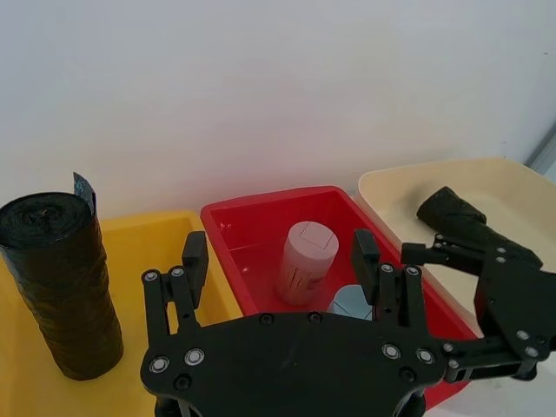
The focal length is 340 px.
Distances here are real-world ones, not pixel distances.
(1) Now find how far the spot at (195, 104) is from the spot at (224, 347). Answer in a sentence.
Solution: My estimate is 26.8 cm.
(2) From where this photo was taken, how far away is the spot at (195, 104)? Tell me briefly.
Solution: Looks like 32.7 cm.
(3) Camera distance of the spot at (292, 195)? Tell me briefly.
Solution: 39.5 cm from the camera.
